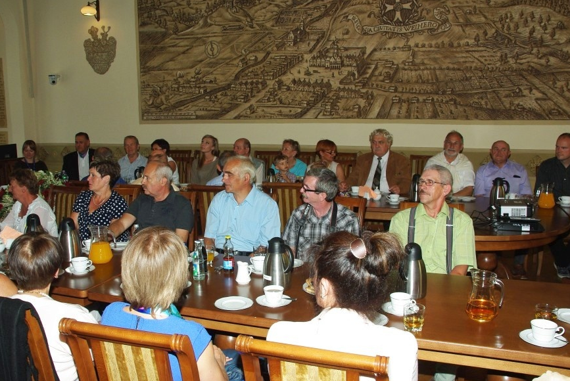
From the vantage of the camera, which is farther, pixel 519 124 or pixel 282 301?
pixel 519 124

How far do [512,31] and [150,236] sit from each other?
516cm

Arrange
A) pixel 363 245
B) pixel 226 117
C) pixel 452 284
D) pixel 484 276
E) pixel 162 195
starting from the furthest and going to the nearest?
pixel 226 117 > pixel 162 195 > pixel 452 284 > pixel 484 276 > pixel 363 245

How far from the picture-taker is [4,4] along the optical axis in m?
7.37

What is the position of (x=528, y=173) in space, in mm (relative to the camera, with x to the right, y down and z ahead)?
(2702, -193, 5673)

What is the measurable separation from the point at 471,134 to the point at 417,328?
4.43 meters

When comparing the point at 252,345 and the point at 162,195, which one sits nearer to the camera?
the point at 252,345

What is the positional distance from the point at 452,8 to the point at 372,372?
5.37 metres

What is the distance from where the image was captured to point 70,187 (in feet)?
12.6

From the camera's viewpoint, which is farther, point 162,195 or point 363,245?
point 162,195

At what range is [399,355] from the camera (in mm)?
1383

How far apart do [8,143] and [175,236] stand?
24.8 feet

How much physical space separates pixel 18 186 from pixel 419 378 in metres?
2.77

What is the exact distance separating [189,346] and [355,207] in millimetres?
2115

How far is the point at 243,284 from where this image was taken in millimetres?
2296

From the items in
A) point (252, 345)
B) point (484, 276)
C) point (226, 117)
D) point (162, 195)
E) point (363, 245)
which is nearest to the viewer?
point (252, 345)

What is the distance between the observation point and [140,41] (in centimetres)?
707

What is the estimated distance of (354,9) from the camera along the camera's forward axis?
5990mm

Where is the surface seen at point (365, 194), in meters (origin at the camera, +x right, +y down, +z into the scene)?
(0.68, 0.03, 4.26)

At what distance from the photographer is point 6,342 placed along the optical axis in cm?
152

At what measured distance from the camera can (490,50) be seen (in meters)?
5.58

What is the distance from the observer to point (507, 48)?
5522mm

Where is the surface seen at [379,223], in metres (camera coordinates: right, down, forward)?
(0.94, 0.33, 5.06)
